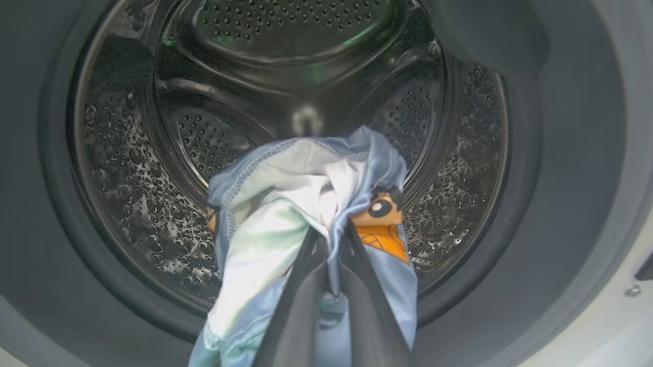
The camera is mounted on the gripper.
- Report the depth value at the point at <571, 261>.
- Roughly 6.1 inches.
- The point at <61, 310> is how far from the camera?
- Roughly 5.6 inches.
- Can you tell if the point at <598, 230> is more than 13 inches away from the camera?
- No.
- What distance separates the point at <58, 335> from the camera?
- Roughly 5.1 inches.
